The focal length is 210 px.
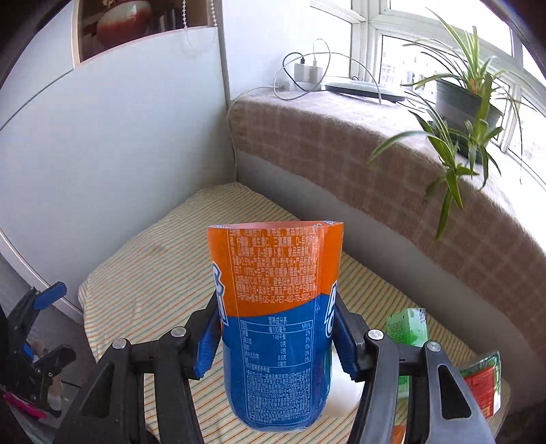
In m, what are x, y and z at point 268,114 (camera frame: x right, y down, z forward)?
(-0.012, -0.231, 0.354)

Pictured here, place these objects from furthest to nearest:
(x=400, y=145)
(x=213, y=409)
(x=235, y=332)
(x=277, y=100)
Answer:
(x=277, y=100)
(x=400, y=145)
(x=213, y=409)
(x=235, y=332)

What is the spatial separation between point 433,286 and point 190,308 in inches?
15.29

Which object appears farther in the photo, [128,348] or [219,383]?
[219,383]

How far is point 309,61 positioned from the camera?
41.7 cm

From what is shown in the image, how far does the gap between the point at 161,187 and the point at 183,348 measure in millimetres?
444

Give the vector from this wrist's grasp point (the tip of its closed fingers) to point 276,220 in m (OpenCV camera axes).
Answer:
(0.003, -0.064, 0.268)

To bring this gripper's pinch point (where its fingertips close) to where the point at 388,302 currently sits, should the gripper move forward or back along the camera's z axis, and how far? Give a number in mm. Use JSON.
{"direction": "forward", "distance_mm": 147}

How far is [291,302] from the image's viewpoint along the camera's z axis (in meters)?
0.07

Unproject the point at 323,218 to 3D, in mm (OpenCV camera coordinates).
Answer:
(95, -32, 401)

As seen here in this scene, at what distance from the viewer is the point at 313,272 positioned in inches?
3.05

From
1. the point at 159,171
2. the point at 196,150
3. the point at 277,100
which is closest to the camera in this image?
the point at 277,100

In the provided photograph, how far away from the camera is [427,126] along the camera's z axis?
6.36 inches

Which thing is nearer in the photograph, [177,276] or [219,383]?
[219,383]

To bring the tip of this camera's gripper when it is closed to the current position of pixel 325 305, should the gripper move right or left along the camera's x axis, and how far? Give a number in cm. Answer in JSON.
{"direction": "right", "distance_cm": 2.0}

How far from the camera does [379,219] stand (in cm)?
30.5

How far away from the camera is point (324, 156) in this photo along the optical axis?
0.32 metres

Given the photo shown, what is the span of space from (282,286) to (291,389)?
0.05 metres

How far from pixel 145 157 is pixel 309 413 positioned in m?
0.47

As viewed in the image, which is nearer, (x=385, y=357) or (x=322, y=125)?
(x=385, y=357)

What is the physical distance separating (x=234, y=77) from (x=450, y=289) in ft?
1.99

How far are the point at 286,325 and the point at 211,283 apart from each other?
25.7cm

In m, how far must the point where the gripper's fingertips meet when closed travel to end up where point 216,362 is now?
0.18

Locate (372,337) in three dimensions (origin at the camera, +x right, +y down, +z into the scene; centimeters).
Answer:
(4.0, 4.1, 7.1)

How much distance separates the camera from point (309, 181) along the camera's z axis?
380 millimetres

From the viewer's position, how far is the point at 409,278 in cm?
30.5

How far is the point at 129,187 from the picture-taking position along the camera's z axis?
1.170ft
